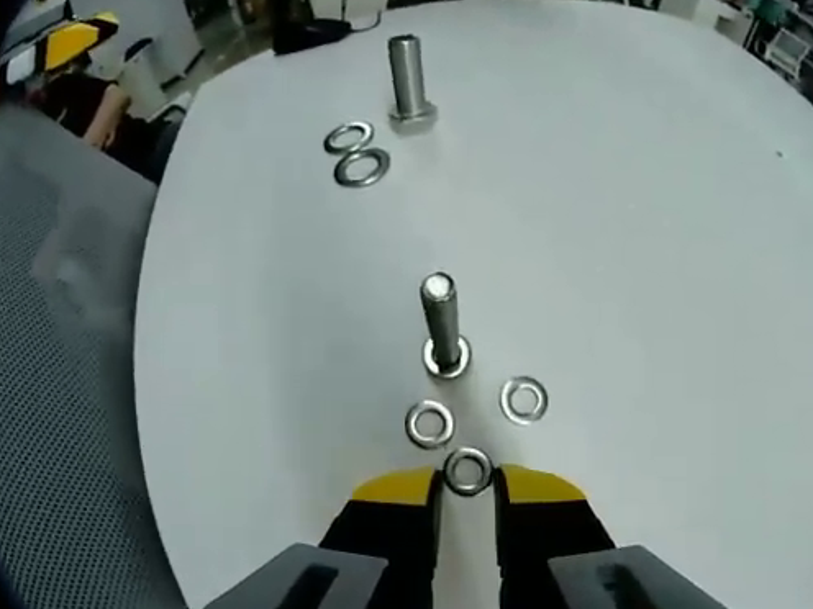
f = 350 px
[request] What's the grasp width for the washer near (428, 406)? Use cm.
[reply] 2.0 centimeters
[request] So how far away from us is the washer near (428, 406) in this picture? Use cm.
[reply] 13.6 centimeters
